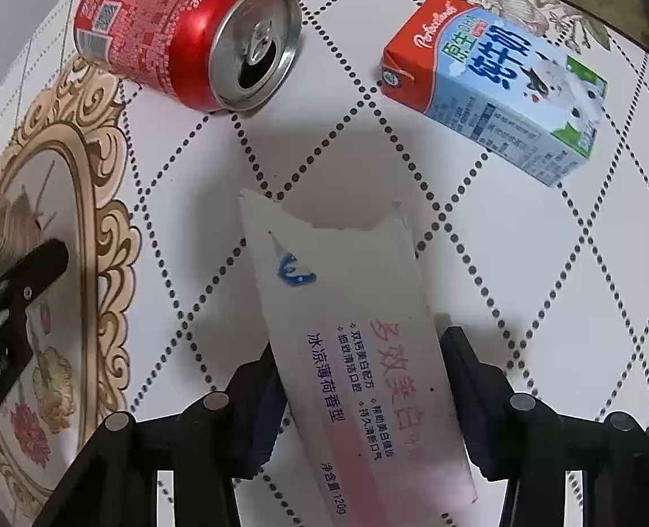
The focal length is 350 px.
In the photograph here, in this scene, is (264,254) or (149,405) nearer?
(264,254)

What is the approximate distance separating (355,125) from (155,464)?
5.49 inches

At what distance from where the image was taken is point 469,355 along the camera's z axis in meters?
0.101

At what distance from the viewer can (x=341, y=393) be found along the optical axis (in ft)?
0.332

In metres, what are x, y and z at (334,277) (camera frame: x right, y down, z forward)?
(0.003, 0.004, 0.108)

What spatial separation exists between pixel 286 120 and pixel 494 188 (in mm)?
92

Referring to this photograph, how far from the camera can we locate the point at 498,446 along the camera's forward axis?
0.069 meters

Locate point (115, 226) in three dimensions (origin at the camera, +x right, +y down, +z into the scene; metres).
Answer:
(-0.104, -0.016, 0.149)

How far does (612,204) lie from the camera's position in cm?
11.6

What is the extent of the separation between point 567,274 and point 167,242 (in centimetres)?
17.0

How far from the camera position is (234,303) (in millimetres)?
135

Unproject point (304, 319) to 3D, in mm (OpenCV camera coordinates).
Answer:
(-6, 17, 106)

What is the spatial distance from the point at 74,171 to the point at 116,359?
109mm

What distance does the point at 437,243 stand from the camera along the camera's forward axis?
4.98 inches

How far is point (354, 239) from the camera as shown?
0.362 feet

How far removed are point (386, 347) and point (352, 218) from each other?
0.174 ft

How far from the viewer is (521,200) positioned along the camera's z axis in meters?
0.123

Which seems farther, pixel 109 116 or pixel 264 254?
pixel 109 116

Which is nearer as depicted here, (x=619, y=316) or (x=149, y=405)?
(x=619, y=316)

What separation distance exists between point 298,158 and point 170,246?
0.220ft

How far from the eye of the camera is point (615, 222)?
0.378 feet
